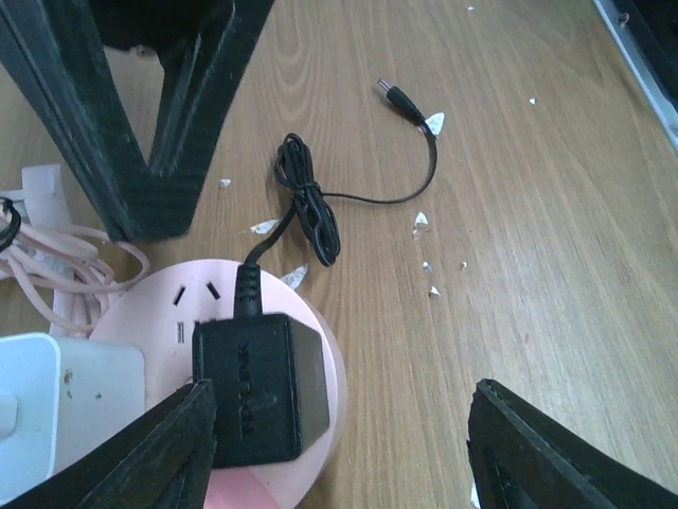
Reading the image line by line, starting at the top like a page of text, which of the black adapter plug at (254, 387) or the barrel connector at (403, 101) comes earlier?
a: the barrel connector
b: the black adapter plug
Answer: a
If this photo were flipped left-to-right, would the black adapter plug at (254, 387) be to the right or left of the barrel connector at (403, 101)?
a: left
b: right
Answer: b
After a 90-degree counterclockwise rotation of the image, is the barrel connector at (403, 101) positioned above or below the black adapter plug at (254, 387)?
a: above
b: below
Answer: a
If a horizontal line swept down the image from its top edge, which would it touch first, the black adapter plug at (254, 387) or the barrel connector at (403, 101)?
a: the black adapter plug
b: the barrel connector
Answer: b
